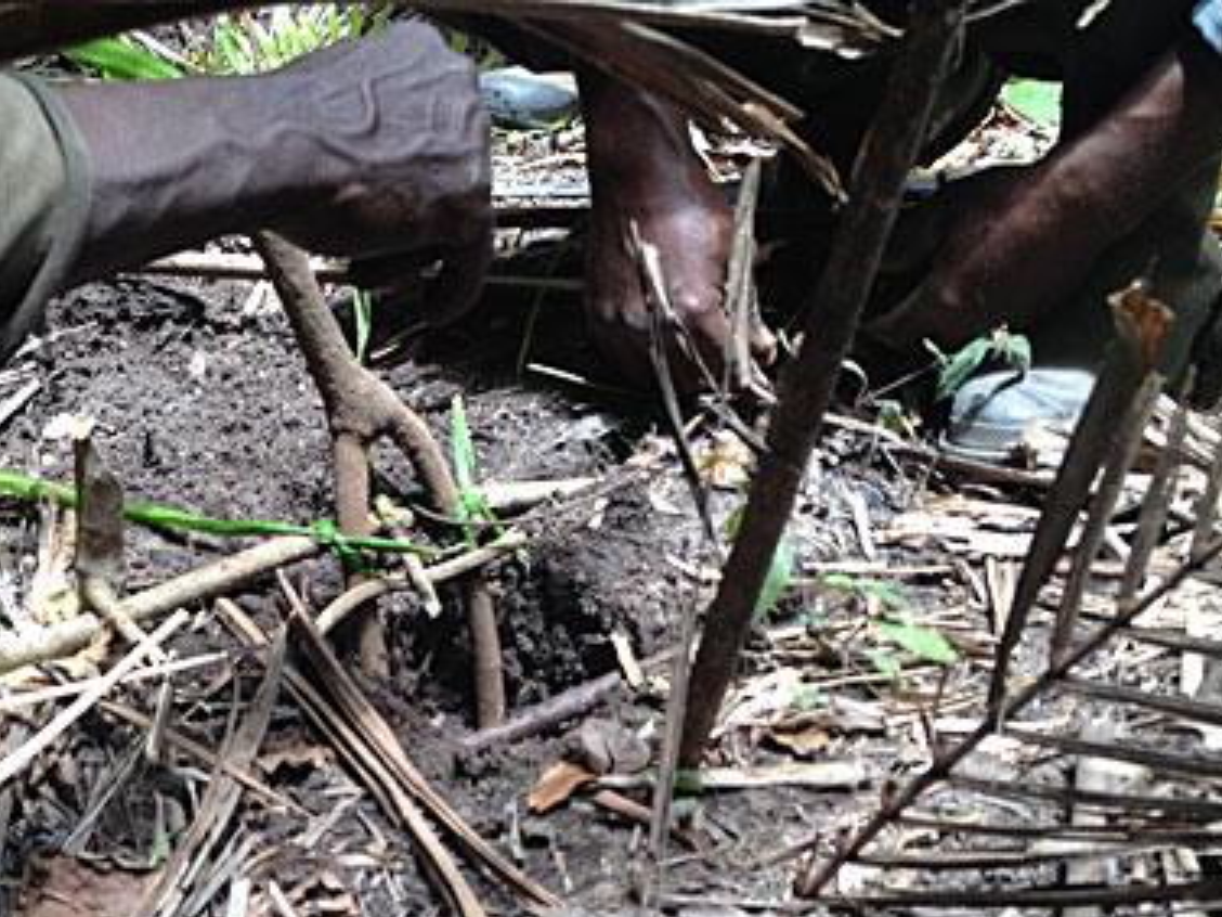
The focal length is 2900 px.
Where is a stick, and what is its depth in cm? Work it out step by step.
Position in the image: (352, 447)
Endpoints: (274, 239), (495, 720)
Span in pixels = sqrt((495 - 274)^2 + (720 - 239)^2) = 529 px
Physical span ≈ 26.6 cm
Depth = focal length * physical span / span in pixels = 2900 * 26.6 / 529 = 145.8 cm
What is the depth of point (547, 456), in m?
1.62
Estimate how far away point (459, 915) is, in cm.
131.4
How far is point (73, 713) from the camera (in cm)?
143.8
